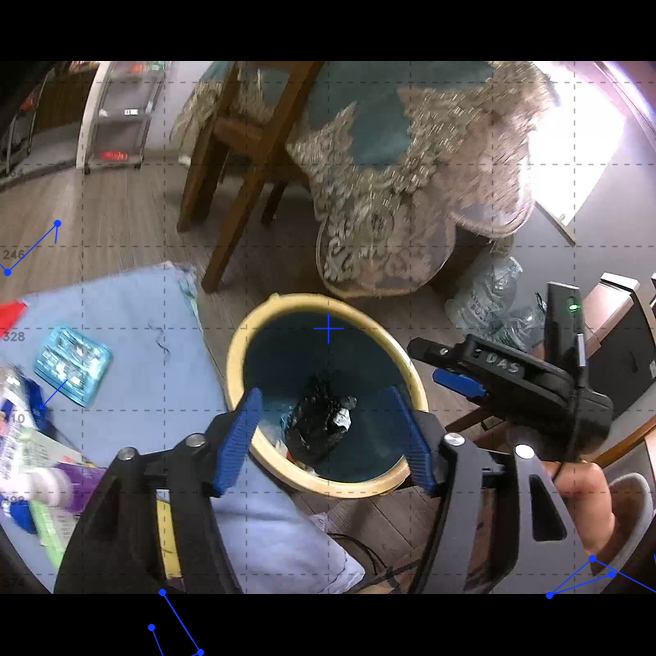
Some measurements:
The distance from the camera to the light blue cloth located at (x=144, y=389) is 190 mm.
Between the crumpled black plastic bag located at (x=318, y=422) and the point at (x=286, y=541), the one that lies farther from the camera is the crumpled black plastic bag located at (x=318, y=422).
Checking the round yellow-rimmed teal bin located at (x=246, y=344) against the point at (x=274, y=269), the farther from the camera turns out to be the point at (x=274, y=269).
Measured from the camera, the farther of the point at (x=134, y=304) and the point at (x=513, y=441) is the point at (x=134, y=304).
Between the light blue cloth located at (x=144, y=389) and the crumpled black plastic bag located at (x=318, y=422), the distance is 285 mm.
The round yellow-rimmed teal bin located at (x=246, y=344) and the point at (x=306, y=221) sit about 1084 mm from each other.
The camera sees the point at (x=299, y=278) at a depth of 442 mm.
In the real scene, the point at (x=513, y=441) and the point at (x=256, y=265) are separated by 795 mm, point to point.
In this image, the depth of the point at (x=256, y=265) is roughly 778 mm.
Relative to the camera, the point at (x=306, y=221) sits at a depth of 1179 mm.
